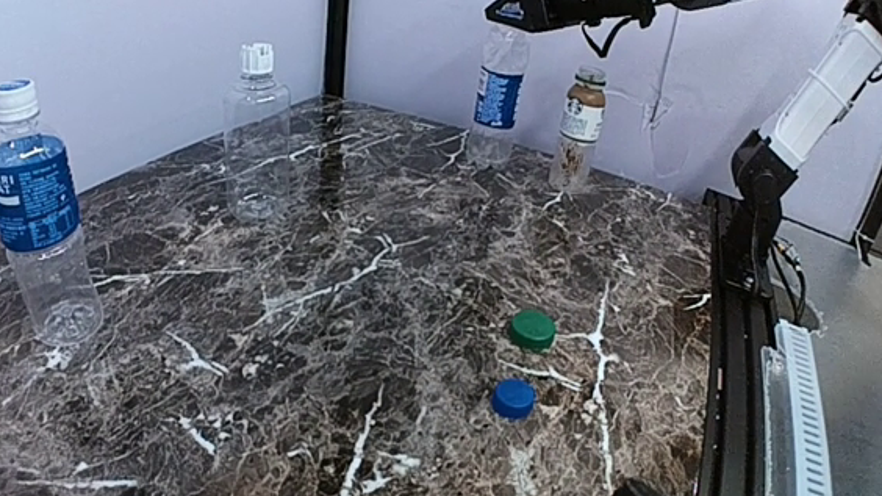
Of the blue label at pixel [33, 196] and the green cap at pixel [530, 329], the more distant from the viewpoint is the green cap.
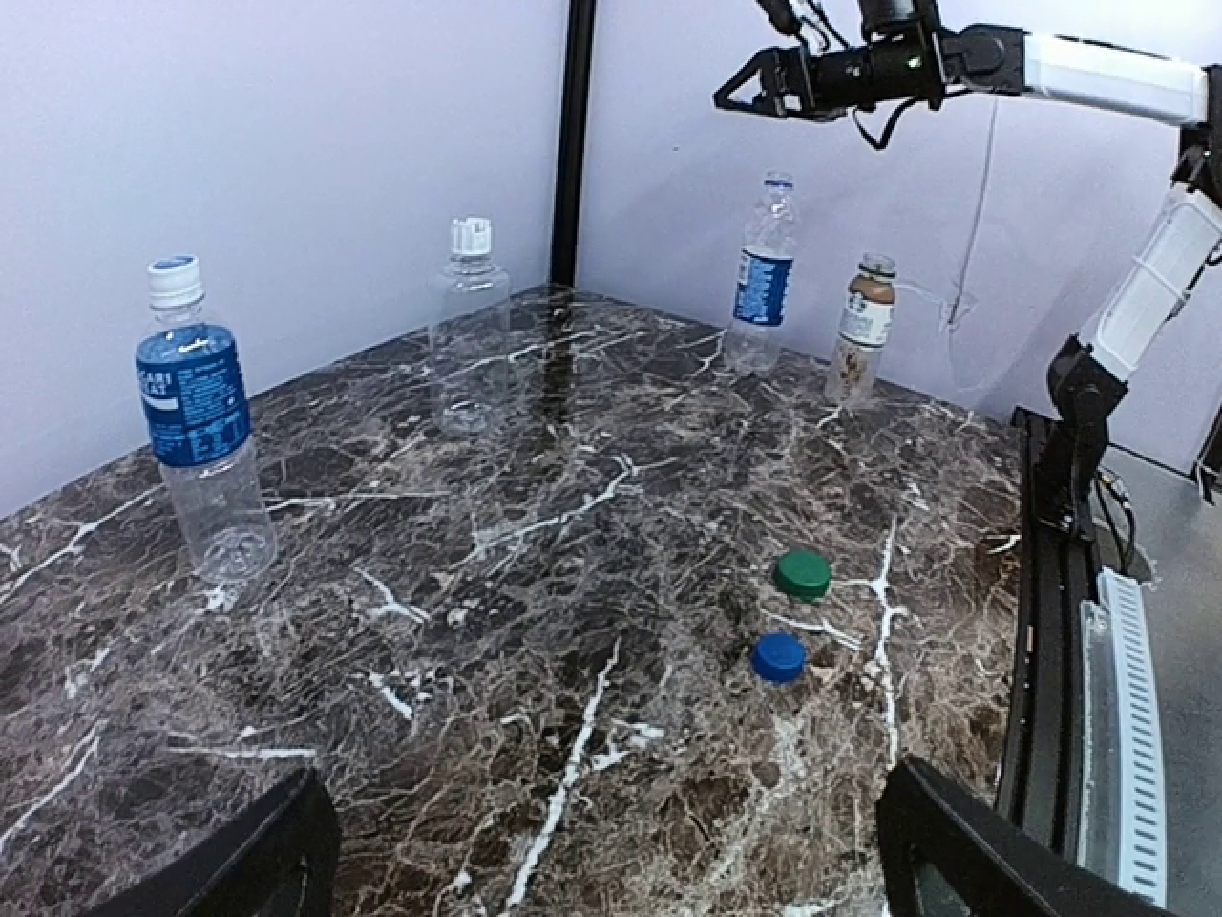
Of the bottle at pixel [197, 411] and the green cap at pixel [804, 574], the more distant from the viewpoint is the green cap.
